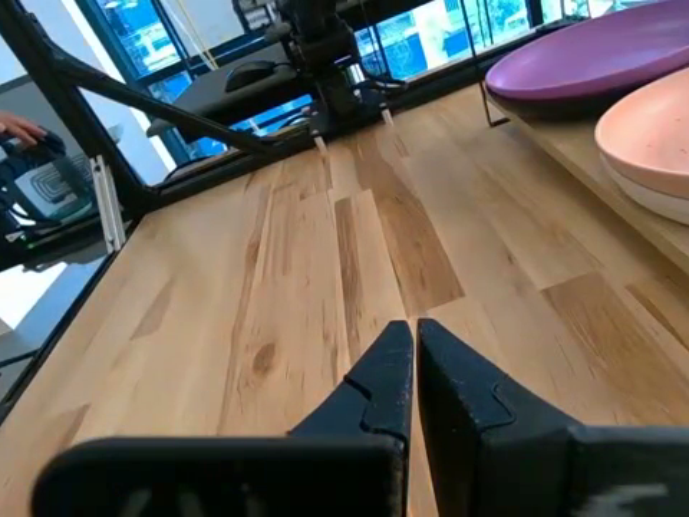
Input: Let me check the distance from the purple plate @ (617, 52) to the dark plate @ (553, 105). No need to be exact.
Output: approximately 5 inches
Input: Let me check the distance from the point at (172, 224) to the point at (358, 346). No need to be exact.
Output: approximately 17 inches
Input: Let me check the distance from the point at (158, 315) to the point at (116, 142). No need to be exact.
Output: approximately 15 inches
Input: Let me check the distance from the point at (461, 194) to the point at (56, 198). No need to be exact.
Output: approximately 28 inches
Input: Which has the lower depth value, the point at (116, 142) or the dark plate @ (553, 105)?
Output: the dark plate @ (553, 105)
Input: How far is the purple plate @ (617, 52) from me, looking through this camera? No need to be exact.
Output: approximately 16 inches
